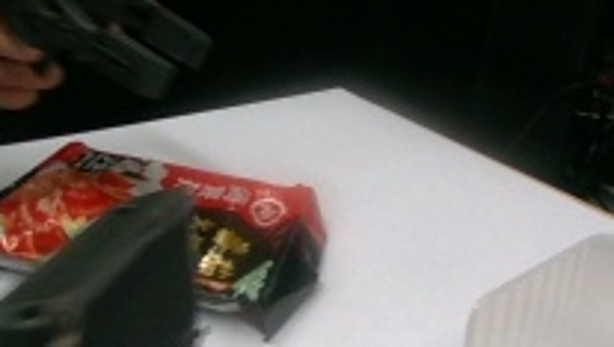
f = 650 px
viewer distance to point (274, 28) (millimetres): 1483
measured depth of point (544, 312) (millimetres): 313
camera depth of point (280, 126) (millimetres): 682
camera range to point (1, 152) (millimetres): 584
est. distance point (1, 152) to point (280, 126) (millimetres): 253
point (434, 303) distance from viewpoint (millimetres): 418
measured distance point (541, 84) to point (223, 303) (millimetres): 1528
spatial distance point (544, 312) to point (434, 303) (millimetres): 112
